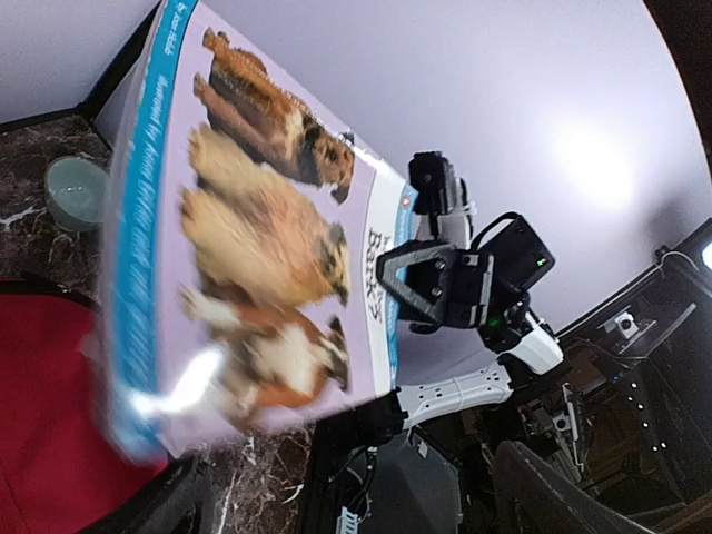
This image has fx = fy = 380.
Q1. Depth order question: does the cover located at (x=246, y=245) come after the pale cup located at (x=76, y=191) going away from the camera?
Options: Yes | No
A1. No

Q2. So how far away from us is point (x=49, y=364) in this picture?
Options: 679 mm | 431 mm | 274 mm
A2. 274 mm

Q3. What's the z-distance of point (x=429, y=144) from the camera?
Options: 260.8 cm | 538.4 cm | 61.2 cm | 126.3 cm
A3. 61.2 cm

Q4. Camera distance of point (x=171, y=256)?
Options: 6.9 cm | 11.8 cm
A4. 11.8 cm

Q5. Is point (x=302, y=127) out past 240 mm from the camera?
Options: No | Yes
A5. No

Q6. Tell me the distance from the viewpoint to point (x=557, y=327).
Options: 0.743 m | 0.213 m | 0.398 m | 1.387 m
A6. 0.743 m

